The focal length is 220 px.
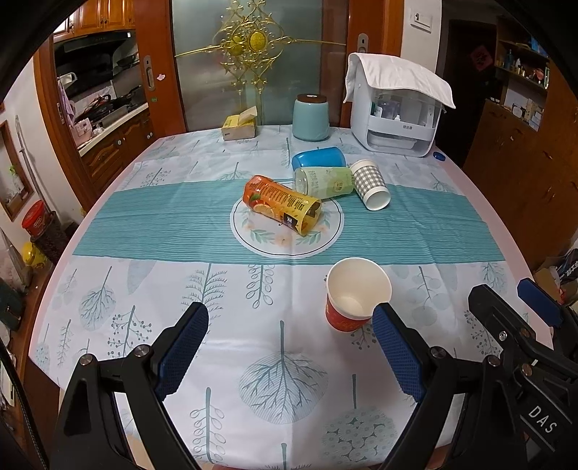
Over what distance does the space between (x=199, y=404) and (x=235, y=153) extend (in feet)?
1.898

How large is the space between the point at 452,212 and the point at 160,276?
617 mm

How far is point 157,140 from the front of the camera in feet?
2.341

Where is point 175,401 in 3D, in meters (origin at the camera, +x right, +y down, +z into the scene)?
(-0.135, 0.187, 0.192)

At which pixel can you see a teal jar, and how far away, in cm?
[311, 118], 56.1 cm

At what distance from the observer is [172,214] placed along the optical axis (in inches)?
16.00

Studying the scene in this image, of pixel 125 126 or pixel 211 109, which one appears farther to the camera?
pixel 125 126

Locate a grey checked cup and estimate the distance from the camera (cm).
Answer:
[370, 184], 37.9 cm

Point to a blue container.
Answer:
(318, 157)

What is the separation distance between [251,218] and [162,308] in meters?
0.215

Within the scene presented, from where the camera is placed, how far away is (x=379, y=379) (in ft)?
0.708

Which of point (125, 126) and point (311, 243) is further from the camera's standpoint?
point (125, 126)

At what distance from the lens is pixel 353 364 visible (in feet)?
0.759

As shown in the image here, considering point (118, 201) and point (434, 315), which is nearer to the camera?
point (434, 315)

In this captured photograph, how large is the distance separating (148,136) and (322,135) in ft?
5.807

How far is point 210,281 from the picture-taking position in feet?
1.009

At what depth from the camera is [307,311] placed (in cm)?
28.0

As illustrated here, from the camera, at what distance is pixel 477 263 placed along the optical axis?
0.321m

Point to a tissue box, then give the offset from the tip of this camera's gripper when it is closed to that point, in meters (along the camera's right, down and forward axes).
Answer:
(238,127), offset (-0.149, -0.398, 0.475)

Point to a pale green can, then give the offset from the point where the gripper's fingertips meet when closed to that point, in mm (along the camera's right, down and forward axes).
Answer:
[323,181], offset (65, -148, 252)

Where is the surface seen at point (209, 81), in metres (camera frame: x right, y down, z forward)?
(-0.285, -0.598, 0.612)

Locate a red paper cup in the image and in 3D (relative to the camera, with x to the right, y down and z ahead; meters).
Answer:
(356,298), at (0.082, 0.064, 0.252)

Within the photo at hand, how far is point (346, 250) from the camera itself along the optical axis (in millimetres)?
347
